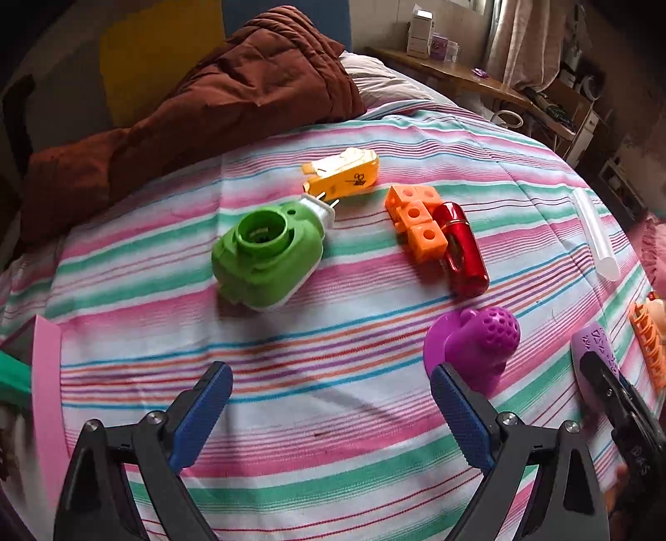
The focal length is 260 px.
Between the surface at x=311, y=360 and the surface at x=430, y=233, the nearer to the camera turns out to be the surface at x=311, y=360.
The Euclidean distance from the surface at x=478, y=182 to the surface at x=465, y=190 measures 31 mm.
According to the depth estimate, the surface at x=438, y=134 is 264 mm from the camera.
